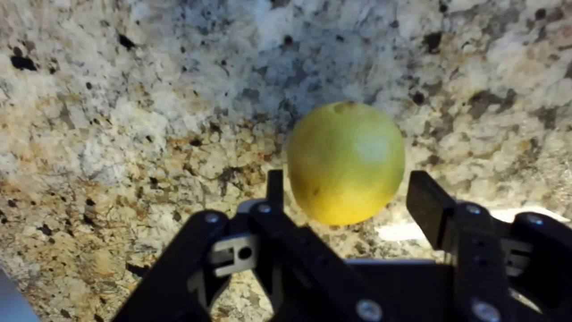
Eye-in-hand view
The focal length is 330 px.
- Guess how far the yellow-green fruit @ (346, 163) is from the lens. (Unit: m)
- The depth is 0.14 metres.
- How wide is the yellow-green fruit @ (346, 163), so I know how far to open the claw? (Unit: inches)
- About 2 inches across.
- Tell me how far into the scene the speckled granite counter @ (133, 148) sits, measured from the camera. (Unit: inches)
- Roughly 9 inches.
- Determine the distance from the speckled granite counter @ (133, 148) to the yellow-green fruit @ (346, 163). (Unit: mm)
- The distance is about 153 millimetres.
